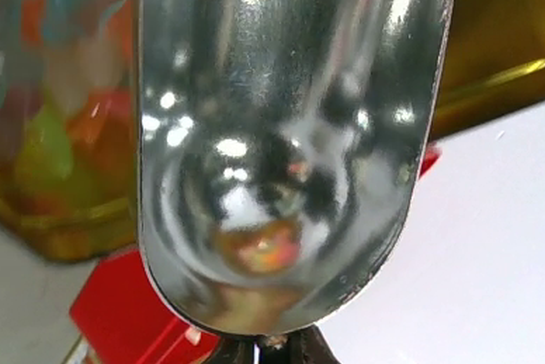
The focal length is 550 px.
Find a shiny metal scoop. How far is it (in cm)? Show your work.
Location: (295, 21)
Opposite edges: (142, 120), (429, 120)
Apparent size = 429 - 142 = 287 px
Physical size ≈ 6.3 cm
Distance from the camera = focal length × physical size / apparent size = 550 × 6.3 / 287 = 12.1 cm
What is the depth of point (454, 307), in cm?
50.8
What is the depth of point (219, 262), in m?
0.122
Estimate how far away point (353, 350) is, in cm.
56.9
